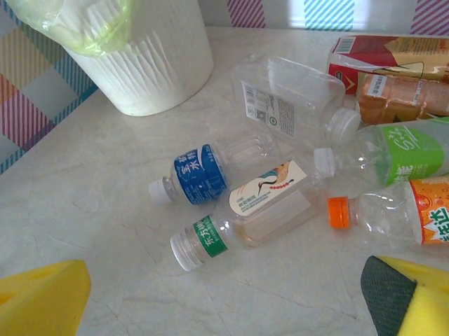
- gap fingertips the white cap at pixel (156, 189): 246 millimetres
- gap fingertips the blue-labelled bottle at pixel (212, 168): 216 millimetres
